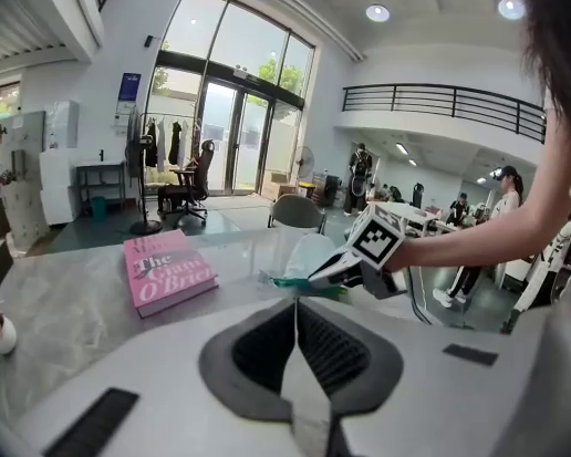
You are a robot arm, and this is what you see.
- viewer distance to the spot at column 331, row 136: 4.15 m
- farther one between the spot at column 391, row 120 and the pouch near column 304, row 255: the spot at column 391, row 120
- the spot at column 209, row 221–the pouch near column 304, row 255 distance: 2.21 m
